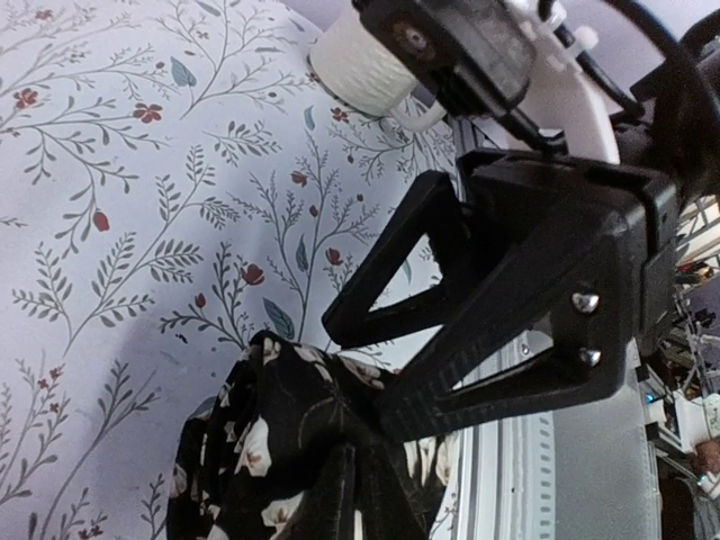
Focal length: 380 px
The point at (512, 48) is at a depth of 8.7 cm.
Between the point at (452, 497) and the point at (194, 269), the one closer to the camera is the point at (194, 269).
The direct distance between the point at (194, 269) and the point at (452, 497) works out to 19.4 cm.
A string stretched from the point at (129, 289) to the point at (512, 48) would measure 16.7 cm.
From where the picture was taken, the point at (129, 289) is about 14.6 cm away.
As the crow flies, the point at (410, 203) to the point at (556, 358) is 8.0 cm.
Between the point at (410, 203) and the point at (556, 358), the lens is nearest to the point at (556, 358).
